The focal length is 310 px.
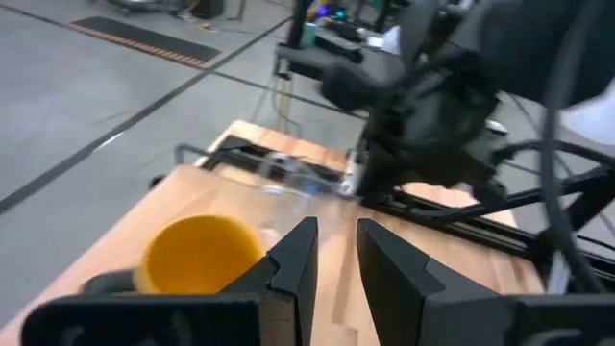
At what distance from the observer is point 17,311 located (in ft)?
3.510

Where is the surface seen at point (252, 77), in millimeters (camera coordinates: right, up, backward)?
(-532, 905, -2851)

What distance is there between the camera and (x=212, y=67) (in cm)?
283.6

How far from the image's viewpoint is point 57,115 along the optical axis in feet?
6.224

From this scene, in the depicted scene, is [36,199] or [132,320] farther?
[36,199]

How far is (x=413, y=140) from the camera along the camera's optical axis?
0.737ft

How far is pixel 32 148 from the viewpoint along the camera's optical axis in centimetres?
165.5

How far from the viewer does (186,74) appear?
2.634 metres

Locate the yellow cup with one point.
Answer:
(201,252)

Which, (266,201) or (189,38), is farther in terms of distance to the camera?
(189,38)

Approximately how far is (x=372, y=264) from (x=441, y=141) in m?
0.142

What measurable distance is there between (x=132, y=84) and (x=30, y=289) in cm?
168.8

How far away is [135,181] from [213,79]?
134.4 cm

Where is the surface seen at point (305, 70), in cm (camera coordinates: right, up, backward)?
(-1.6, 31.8, -93.7)

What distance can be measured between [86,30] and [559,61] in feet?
12.299

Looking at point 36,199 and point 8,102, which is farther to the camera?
point 8,102

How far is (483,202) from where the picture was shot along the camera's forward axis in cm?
26.2

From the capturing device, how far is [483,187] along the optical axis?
0.826ft
